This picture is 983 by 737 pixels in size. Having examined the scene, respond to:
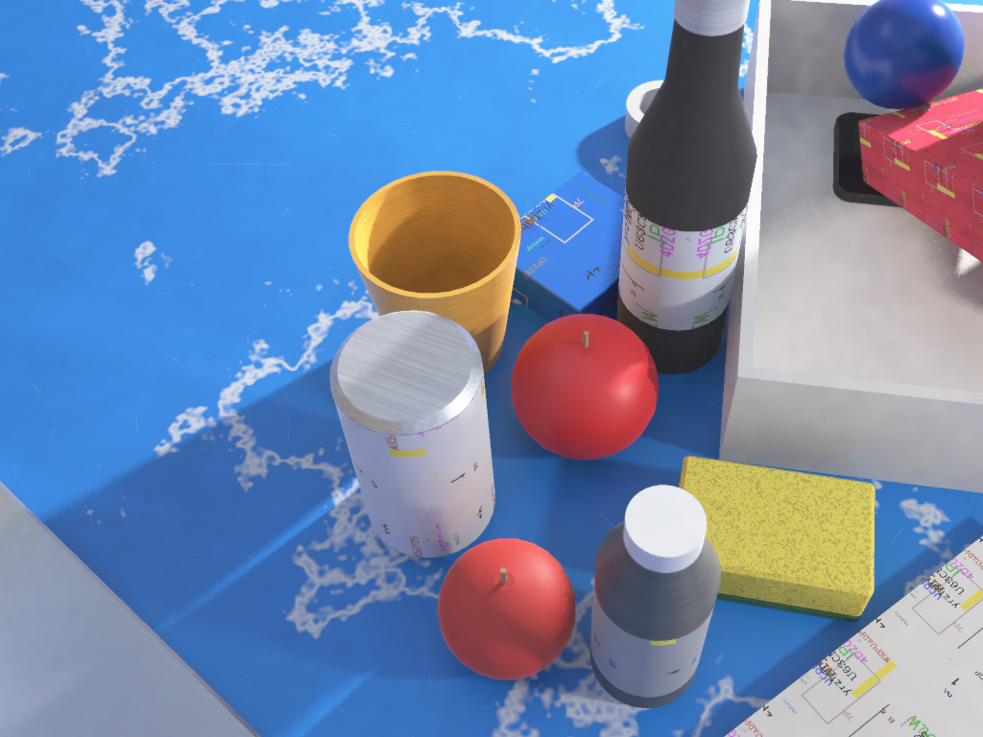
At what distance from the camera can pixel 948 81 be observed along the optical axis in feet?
2.060

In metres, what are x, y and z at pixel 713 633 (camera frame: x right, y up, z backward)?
(0.105, -0.126, -0.515)

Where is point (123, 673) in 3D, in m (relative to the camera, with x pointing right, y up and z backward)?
(-0.171, -0.142, -0.506)

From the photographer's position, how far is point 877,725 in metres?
0.476

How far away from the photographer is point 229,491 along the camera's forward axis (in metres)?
0.574

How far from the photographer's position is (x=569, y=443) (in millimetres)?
537

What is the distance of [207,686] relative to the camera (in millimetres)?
501

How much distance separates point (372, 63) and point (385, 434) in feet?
1.347

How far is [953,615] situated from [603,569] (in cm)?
18.8

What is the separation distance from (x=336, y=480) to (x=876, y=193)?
14.48 inches

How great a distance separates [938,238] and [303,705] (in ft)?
1.470

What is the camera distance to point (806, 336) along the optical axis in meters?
0.612

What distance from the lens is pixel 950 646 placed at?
49.5 cm

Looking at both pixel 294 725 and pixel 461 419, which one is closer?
pixel 461 419

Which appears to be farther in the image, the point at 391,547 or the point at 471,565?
the point at 391,547

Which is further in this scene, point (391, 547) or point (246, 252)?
point (246, 252)

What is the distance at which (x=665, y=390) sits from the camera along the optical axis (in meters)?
0.598

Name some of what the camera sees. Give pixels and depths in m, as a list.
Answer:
- sponge (787, 536): 0.506 m
- cup (441, 251): 0.611 m
